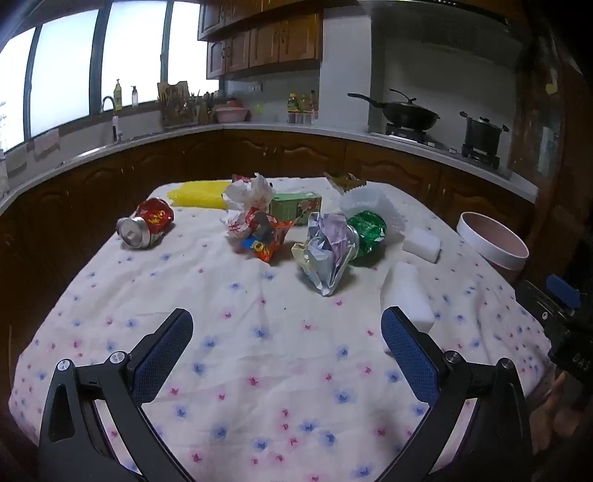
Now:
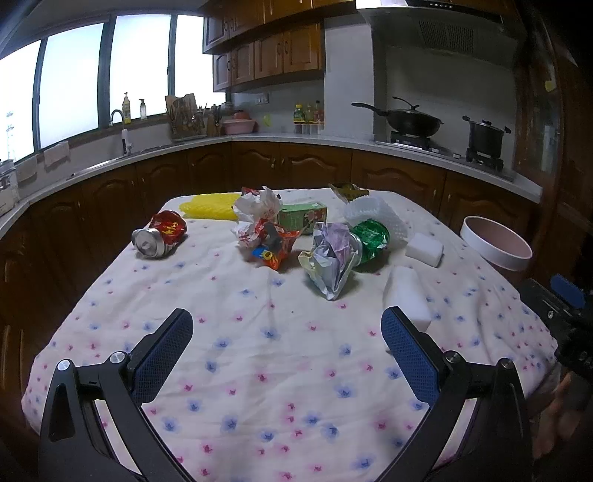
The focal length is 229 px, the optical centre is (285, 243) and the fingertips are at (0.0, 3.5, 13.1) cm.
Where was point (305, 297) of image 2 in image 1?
[298, 292]
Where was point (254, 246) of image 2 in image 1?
[244, 236]
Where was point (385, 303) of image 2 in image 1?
[383, 301]
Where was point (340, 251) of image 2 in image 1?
[336, 244]
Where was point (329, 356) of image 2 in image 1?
[326, 358]
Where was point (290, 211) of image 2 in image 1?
[283, 200]
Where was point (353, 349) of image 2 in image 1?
[350, 350]
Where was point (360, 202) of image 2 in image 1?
[357, 193]
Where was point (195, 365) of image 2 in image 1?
[181, 367]
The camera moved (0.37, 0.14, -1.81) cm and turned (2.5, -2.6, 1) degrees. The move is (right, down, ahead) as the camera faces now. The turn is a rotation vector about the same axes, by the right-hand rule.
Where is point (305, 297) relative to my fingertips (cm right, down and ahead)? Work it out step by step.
In image 1: (298, 292)
Lens distortion: small
Without the rotation = (298, 292) rotated by (-2.5, 2.6, -1) degrees = (310, 302)
Shift in x = 310 - 305 = 5 px, too small to triangulate
Depth by eye: about 25.0 cm
Right of the camera = (x - centre x) * depth / focal length = (305 - 285) * 25.0 / 229 = 2.2 cm
Down from the camera = (y - centre y) * depth / focal length = (297 - 243) * 25.0 / 229 = 5.9 cm
Offset = (right, down, depth) - fingertips = (2.2, 5.9, 25.0) - (0.0, 3.5, 13.1) = (2.2, 2.4, 11.9) cm
Would closing now pinch that exact spot? no
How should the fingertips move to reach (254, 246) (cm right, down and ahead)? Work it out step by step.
In image 1: (244, 236)
Lens distortion: small
Without the rotation = (244, 236) rotated by (-2.5, 2.6, -1) degrees = (255, 247)
Shift in x = 255 - 254 = 1 px, too small to triangulate
Depth by eye: about 30.9 cm
Right of the camera = (x - centre x) * depth / focal length = (254 - 285) * 30.9 / 229 = -4.2 cm
Down from the camera = (y - centre y) * depth / focal length = (246 - 243) * 30.9 / 229 = 0.4 cm
Offset = (right, down, depth) - fingertips = (-4.2, 0.4, 30.9) - (0.0, 3.5, 13.1) = (-4.2, -3.1, 17.8) cm
Would closing now pinch that exact spot? no
